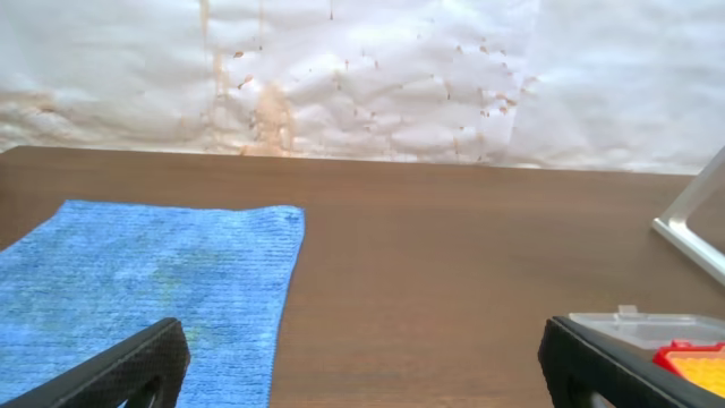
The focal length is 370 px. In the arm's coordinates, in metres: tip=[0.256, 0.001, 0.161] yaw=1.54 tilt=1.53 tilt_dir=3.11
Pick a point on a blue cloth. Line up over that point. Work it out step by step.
Blue cloth: pixel (121, 265)
Going straight down, the gripper lands: below the image
Offset right in the image ≈ -0.233 m
Offset up in the image ≈ 0.203 m
Image right, in the arm's axes = (cos(yaw), sin(yaw)) = (cos(1.54), sin(1.54)) = (0.031, 1.000)
Image up, in the arm's axes = (-sin(yaw), cos(yaw)) = (-1.000, 0.031)
Move = offset right · image right + offset up · image up = -0.233 · (0.031, 1.000) + 0.203 · (-1.000, 0.031) = (-0.210, -0.227) m
Target = tip + move = (0.256, 0.001) + (-0.210, -0.227) = (0.046, -0.226) m
Length of the move = √((-0.210)² + (-0.227)²) = 0.309 m
Lined up already (within 0.02 m)? 0.309 ≥ 0.02, so no
